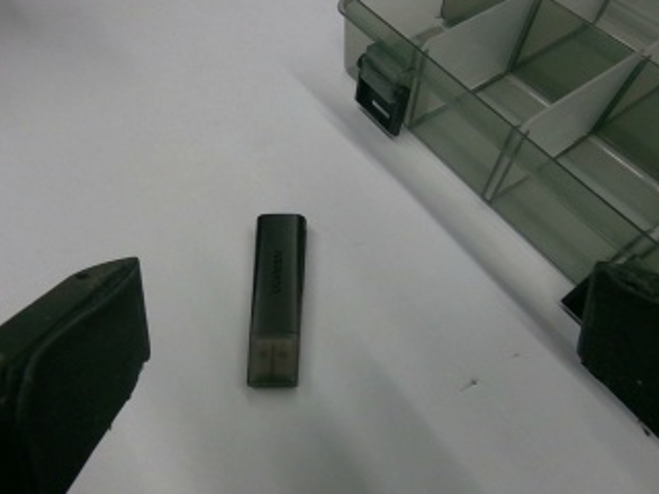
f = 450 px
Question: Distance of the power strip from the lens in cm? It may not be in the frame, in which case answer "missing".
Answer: missing

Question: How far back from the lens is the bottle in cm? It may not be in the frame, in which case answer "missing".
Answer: missing

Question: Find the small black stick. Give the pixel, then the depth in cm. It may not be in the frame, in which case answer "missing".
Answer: x=276, y=299, 15 centimetres

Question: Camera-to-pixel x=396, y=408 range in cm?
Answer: ~14 centimetres.

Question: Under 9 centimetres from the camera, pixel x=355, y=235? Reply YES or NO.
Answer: NO.

